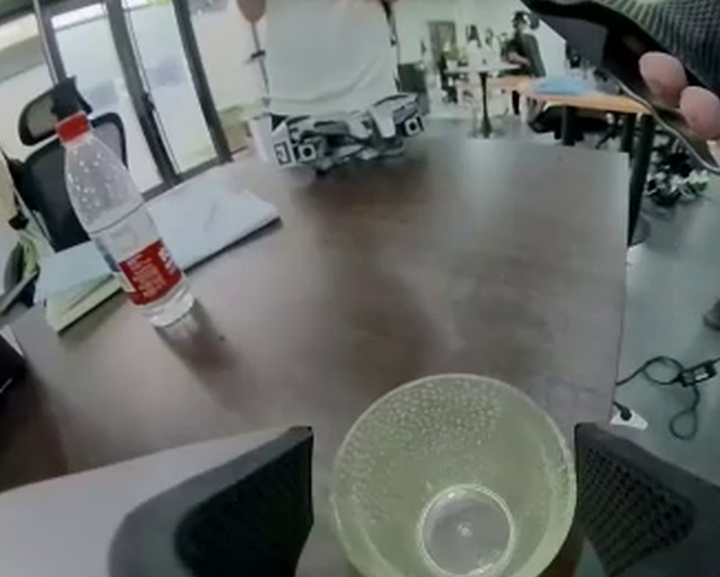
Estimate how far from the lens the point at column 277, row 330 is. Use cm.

Approx. 31.5 cm.

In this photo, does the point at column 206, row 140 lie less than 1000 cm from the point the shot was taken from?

Yes.

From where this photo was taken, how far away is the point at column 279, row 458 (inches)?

Approx. 3.0 in.

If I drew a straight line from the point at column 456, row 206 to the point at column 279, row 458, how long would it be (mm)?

Approx. 403 mm.

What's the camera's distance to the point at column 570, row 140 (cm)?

Approx. 136.4 cm.

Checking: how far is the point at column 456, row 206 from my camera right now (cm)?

Approx. 42.1 cm.

